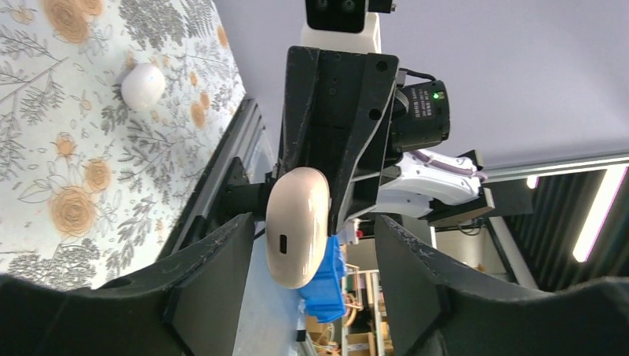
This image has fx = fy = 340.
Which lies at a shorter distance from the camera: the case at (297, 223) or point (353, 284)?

case at (297, 223)

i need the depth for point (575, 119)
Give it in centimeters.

78.1

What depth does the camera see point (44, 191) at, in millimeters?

256

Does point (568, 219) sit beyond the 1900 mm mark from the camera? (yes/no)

Yes.

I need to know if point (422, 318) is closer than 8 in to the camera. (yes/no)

Yes.

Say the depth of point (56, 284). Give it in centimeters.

25.5

